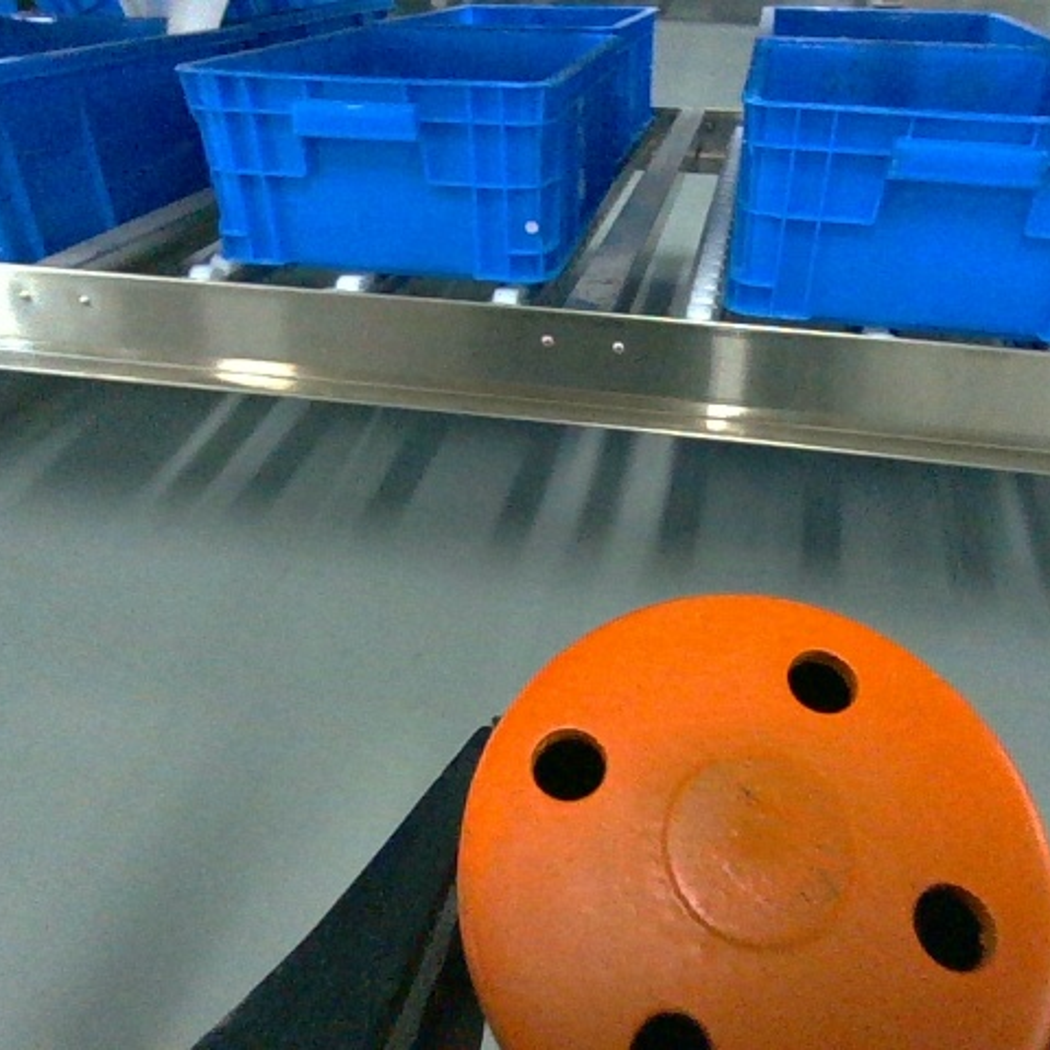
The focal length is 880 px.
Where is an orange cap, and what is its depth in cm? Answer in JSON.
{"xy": [744, 832], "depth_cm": 6.7}
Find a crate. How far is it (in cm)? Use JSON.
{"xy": [935, 187], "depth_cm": 62.6}
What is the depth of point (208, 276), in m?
0.806
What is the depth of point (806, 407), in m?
0.685
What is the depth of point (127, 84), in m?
0.847
